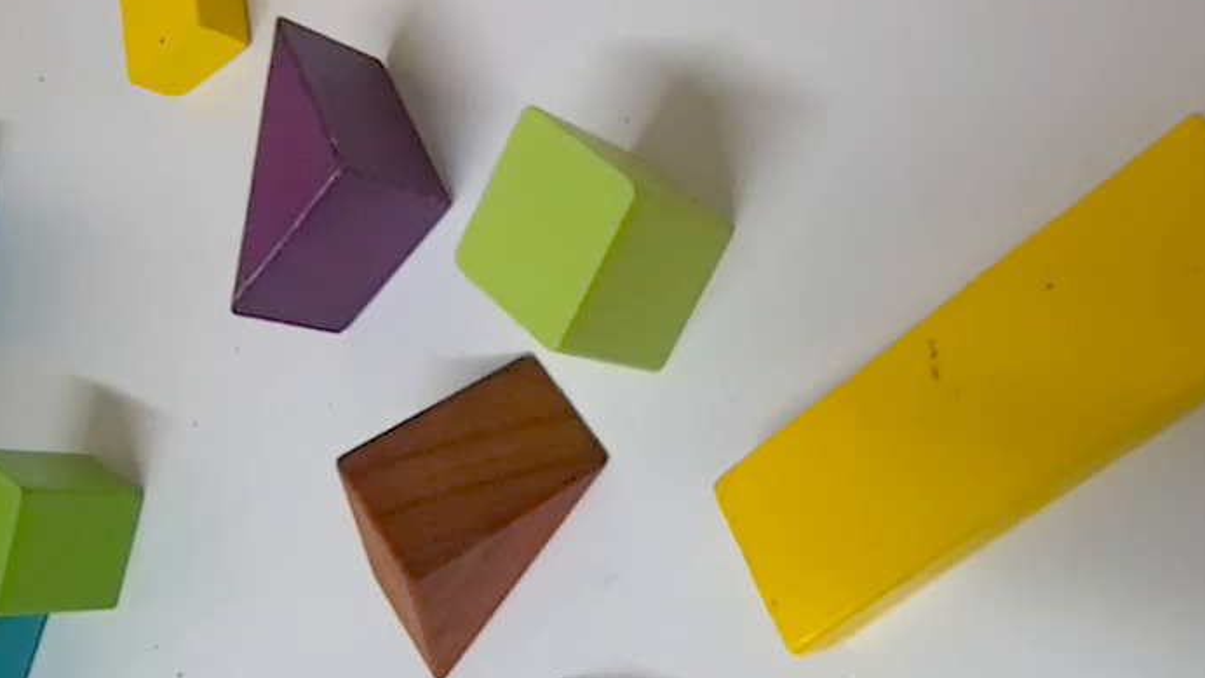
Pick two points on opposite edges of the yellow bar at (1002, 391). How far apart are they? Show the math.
Physical size ~ 3.0 cm
Edge pixels: (941, 308), (1071, 484)
Apparent size = sqrt((1071 - 941)**2 + (484 - 308)**2) = 219 px
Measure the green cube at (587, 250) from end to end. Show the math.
Physical size ~ 4.1 cm
Edge pixels: (482, 196), (696, 306)
Apparent size = sqrt((696 - 482)**2 + (306 - 196)**2) = 241 px
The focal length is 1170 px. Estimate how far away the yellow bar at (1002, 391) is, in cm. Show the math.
Depth = focal length * physical size / apparent size = 1170 * 3.0 / 219 = 16.0 cm
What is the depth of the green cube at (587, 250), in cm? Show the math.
Depth = focal length * physical size / apparent size = 1170 * 4.1 / 241 = 19.9 cm
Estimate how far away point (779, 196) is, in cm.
20.5
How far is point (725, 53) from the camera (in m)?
0.214
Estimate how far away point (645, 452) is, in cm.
21.5
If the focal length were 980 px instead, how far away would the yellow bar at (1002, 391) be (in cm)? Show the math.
Depth = focal length * physical size / apparent size = 980 * 3.0 / 219 = 13.4 cm
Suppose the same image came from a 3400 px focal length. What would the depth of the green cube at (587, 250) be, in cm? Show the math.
Depth = focal length * physical size / apparent size = 3400 * 4.1 / 241 = 57.8 cm
